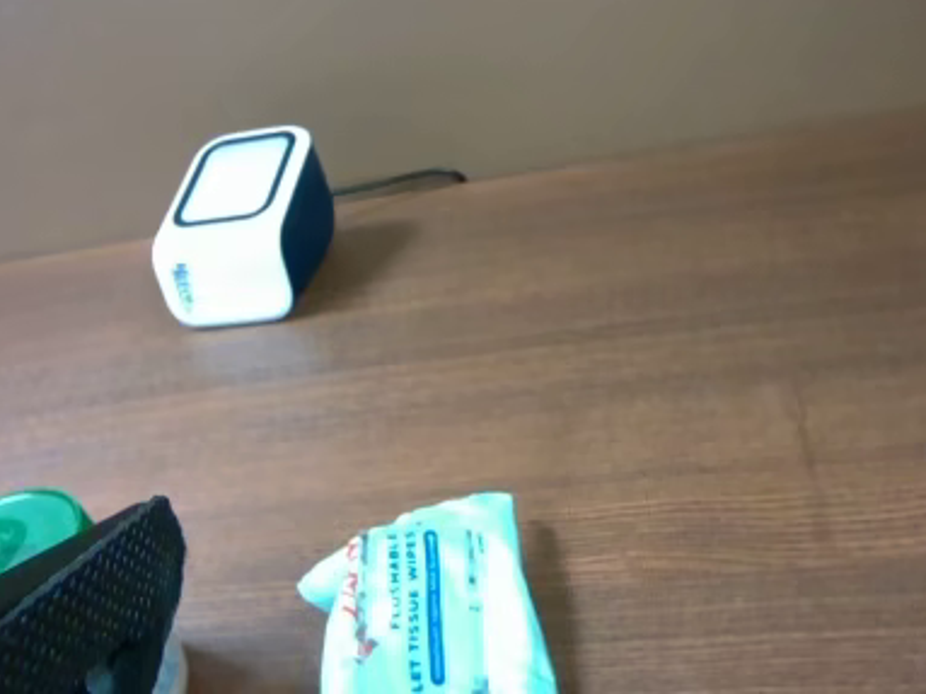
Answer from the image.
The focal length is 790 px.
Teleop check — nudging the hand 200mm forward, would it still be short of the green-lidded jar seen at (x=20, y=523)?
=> no
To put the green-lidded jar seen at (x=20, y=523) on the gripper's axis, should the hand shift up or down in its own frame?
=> Go down.
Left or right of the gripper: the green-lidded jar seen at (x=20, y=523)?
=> Should be left.
